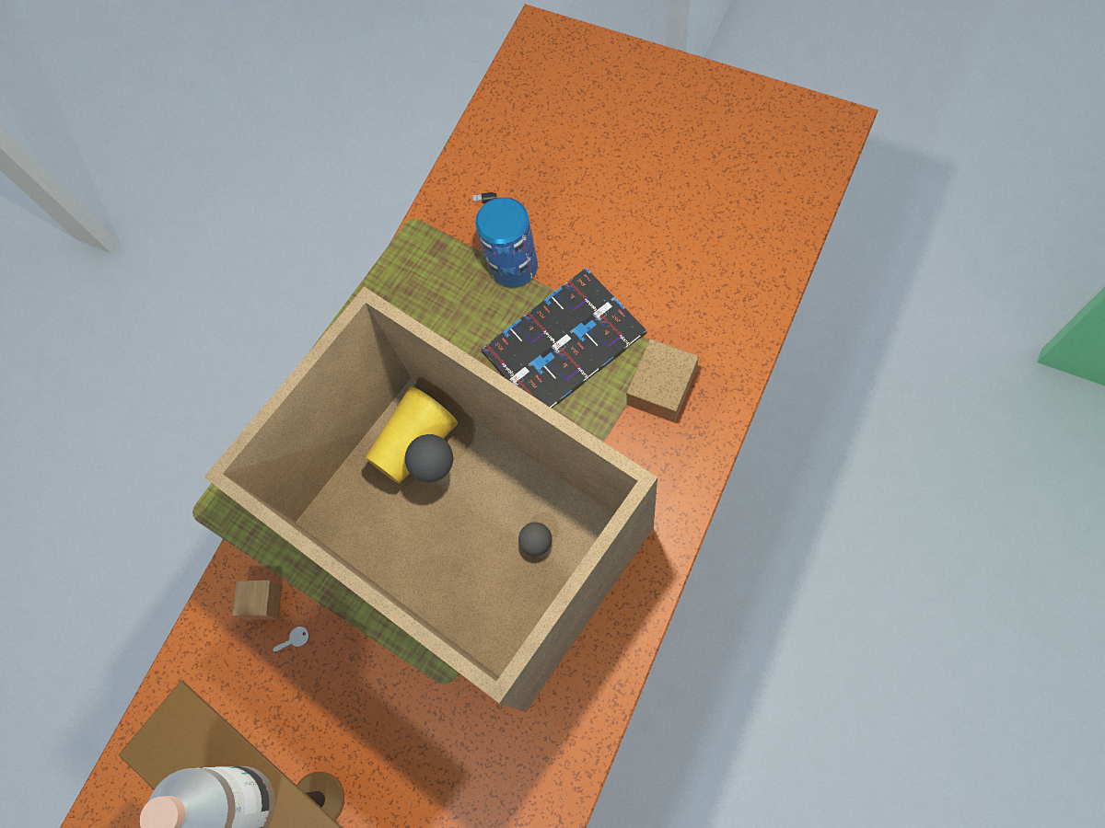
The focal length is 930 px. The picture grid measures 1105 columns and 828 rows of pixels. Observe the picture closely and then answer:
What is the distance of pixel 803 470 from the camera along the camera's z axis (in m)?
2.031

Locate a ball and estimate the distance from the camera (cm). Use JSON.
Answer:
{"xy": [428, 458], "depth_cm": 106.8}

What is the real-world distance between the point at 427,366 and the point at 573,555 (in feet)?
0.926

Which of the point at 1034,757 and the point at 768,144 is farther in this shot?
the point at 1034,757

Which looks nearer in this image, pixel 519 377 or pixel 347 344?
pixel 347 344

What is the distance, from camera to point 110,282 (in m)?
2.342

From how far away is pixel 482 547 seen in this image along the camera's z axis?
1.125 m

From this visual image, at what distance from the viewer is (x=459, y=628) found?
1095mm

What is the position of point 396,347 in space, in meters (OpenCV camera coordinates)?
(-0.185, -0.079, 1.104)

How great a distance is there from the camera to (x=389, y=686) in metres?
1.083

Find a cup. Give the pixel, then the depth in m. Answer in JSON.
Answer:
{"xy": [406, 429], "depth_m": 1.111}

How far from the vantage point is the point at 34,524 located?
213.9 centimetres

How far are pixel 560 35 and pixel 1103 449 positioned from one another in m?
1.461

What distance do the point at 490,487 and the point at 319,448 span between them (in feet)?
0.691

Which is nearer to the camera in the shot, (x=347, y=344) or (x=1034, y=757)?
(x=347, y=344)

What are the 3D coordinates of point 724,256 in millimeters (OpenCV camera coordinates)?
(227, -209, 1235)

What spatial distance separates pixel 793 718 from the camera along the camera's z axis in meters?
1.862

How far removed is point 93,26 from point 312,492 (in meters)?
2.151

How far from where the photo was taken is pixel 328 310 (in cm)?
226.3
